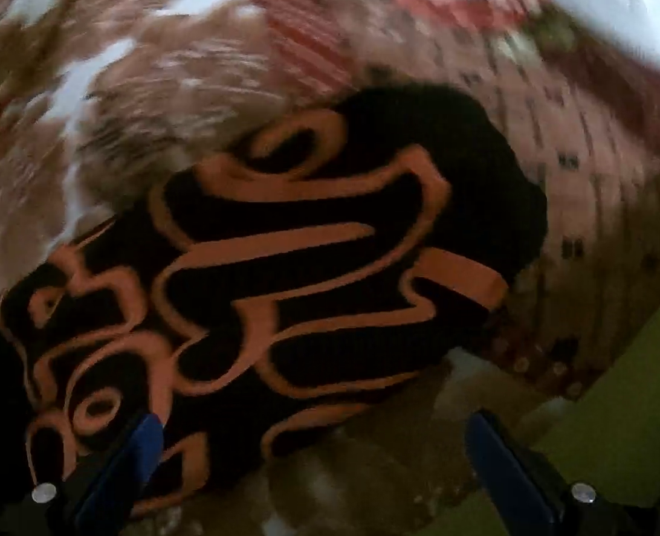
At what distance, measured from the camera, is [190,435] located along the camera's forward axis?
0.156m

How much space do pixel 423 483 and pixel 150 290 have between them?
0.164 m

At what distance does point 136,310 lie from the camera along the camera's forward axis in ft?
0.565

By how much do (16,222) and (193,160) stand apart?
17.3 centimetres

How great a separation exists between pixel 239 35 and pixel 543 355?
28.6 cm

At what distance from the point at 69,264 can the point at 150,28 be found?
0.225m

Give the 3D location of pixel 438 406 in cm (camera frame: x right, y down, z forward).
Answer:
(5.0, 6.2, 15.4)

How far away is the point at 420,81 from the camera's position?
19.9 cm

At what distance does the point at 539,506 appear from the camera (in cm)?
6.2

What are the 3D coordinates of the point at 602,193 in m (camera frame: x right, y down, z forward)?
(0.152, -0.047, 0.164)

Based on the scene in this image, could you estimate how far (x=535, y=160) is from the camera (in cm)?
17.6

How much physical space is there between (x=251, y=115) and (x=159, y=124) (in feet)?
0.229

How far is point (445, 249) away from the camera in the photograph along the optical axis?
0.162m

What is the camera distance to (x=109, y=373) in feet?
0.546

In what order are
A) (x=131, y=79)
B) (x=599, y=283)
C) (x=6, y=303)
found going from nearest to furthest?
(x=599, y=283), (x=6, y=303), (x=131, y=79)

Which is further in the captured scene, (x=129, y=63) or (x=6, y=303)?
(x=129, y=63)

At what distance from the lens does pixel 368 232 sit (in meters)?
0.166

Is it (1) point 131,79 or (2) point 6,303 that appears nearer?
(2) point 6,303

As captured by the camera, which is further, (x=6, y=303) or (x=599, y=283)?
(x=6, y=303)

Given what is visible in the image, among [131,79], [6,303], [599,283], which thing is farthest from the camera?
[131,79]

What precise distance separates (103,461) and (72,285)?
0.150 metres

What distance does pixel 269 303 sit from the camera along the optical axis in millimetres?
165

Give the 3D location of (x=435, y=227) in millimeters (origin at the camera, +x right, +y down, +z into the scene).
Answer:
(48, -19, 164)
